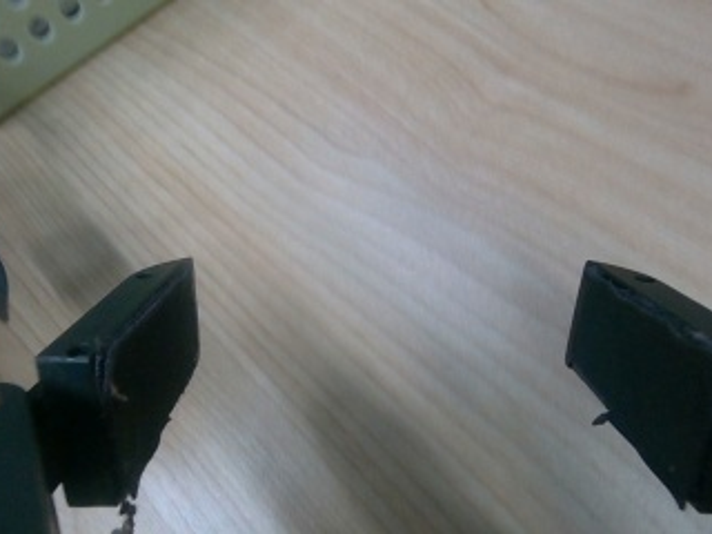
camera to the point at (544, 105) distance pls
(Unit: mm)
Approximately 175mm
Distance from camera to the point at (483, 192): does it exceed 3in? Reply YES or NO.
YES
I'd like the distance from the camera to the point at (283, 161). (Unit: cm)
Approximately 17.4cm
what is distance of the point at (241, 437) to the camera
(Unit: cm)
Approximately 13.2cm
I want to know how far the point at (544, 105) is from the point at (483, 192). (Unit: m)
Approximately 0.044m
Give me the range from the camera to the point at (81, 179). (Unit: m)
Approximately 0.178m
